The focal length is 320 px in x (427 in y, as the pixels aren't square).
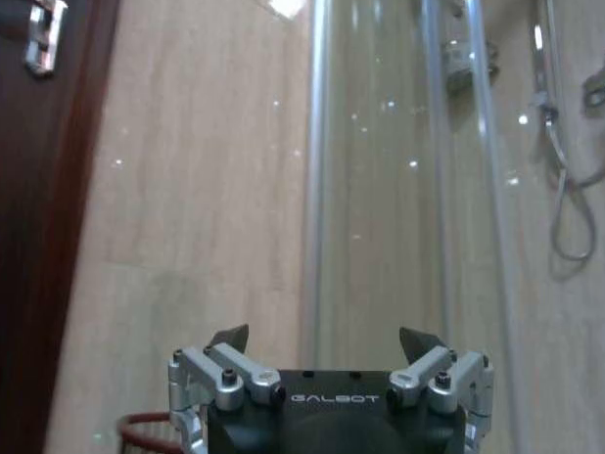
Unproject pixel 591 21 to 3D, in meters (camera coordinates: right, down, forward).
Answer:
(1.043, -0.557, 1.141)

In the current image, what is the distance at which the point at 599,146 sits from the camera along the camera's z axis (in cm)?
107.4

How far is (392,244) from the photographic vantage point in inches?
26.59

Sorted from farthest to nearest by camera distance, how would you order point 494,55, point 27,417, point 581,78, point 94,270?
1. point 494,55
2. point 581,78
3. point 94,270
4. point 27,417

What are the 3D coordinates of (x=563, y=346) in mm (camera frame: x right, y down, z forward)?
(874, 301, 1049)

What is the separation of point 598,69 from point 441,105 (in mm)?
931

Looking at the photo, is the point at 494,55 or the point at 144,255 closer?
the point at 144,255

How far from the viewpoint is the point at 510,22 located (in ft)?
4.491

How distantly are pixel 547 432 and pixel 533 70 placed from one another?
3.327 feet

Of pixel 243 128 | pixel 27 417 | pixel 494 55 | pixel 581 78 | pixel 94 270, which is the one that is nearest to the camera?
pixel 27 417

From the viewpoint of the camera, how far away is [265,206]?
2.750 ft

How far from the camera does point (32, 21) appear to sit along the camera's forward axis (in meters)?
0.673

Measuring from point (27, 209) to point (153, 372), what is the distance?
0.341m

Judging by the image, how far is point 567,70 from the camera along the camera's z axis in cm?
117.8

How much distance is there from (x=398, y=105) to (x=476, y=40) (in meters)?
0.174

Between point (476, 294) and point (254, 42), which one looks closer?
point (476, 294)

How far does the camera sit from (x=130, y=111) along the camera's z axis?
678mm

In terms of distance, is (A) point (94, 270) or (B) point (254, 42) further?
(B) point (254, 42)

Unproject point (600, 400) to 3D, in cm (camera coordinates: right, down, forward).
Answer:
(90.9, 39.7, 95.6)

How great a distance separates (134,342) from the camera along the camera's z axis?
629 mm

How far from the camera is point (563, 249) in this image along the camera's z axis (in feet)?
3.615

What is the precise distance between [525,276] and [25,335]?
4.710ft

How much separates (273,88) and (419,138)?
434 mm
